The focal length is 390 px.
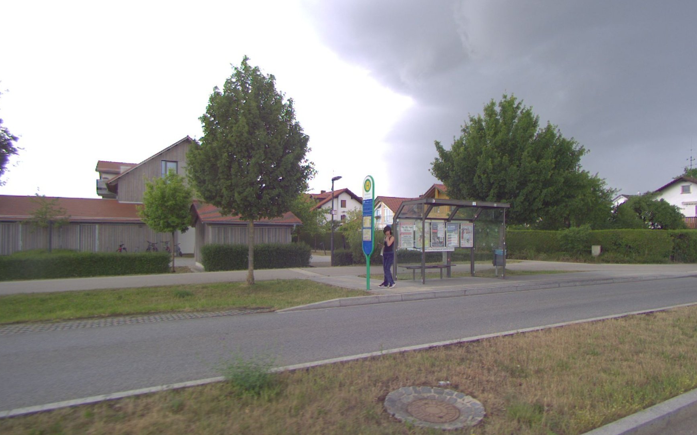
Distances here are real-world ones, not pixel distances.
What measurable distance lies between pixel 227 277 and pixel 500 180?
10.6 m

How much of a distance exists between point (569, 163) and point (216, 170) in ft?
42.6

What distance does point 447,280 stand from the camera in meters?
12.1

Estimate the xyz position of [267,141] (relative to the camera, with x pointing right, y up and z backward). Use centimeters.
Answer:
(-228, 206, -1113)

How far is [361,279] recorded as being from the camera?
40.3 ft

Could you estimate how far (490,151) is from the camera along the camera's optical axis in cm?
1497

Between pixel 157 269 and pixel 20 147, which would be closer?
pixel 20 147

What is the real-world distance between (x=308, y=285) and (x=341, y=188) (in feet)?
208

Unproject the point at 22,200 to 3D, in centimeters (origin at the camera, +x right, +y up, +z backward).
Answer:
(-2380, 117, -2846)

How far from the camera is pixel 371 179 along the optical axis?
10.4 m

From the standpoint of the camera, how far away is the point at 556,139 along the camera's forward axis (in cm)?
1532

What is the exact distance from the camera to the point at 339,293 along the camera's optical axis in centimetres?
1006

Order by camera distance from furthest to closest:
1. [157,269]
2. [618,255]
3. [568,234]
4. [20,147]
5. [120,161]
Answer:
1. [120,161]
2. [568,234]
3. [618,255]
4. [157,269]
5. [20,147]

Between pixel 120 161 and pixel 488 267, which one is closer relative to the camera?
pixel 488 267

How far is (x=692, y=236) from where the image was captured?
2470 centimetres

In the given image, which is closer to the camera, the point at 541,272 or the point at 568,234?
the point at 541,272

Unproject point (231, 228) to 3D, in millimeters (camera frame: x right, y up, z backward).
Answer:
(-5704, -496, -19047)

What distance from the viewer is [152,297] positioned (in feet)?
34.2

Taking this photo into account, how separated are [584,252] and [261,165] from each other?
23173 millimetres

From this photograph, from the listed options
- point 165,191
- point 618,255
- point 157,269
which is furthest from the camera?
point 618,255

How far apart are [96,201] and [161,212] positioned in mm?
16367

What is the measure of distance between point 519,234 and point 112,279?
2719 cm

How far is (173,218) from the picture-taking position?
19.1m
